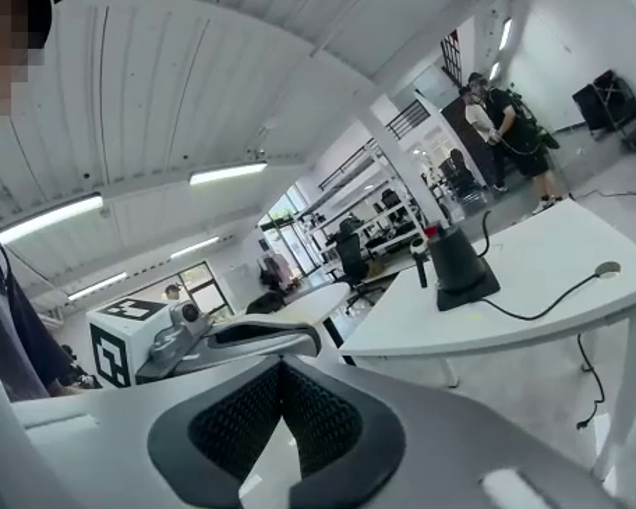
<question>How far is the kettle at pixel [456, 258] from me, looking through this camera?</question>
<answer>0.51 meters.</answer>
<question>Camera-wise, the surface at [296, 134] or the surface at [260, 102], which is closer?</question>
<answer>The surface at [260, 102].</answer>
<question>Looking at this photo, what's the depth of the surface at [85, 262]?</question>
<answer>2.26 meters.</answer>
<question>Can you tell how far the surface at [375, 70] is from the camera?</question>
<answer>2.55 meters.</answer>
<question>Tell me how far into the scene the surface at [237, 219] sits, measured from the camera.</question>
<answer>4.45 meters.</answer>
<question>Is the camera more than 6 meters away from the surface at [476, 229]? Write 1 for yes and 0 for no.</question>
<answer>0</answer>
<question>What's the range from the camera to the surface at [282, 301]?</question>
<answer>2.08 meters.</answer>
<question>I want to know how far the kettle at pixel [456, 258] is from the surface at [296, 134].</question>
<answer>3.36 meters.</answer>
